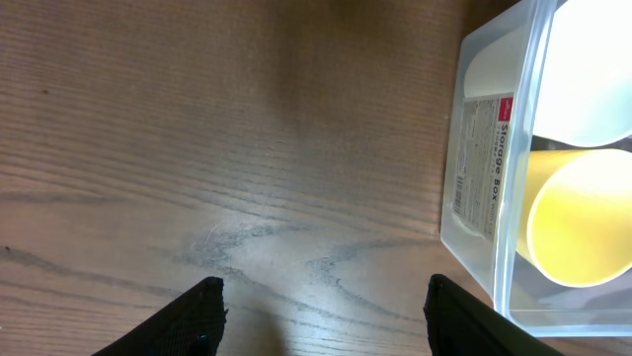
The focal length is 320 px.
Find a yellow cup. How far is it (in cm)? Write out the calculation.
Pixel: (576, 221)
Edge pixels: (574, 150), (574, 286)
Apparent size = 286 - 150 = 136 px
Actual size: about 8.0 cm
Depth = focal length * actual size / apparent size = 320 * 8.0 / 136 = 18.8 cm
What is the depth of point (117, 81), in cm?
22.2
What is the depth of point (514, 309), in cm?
18.8
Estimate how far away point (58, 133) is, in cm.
22.6
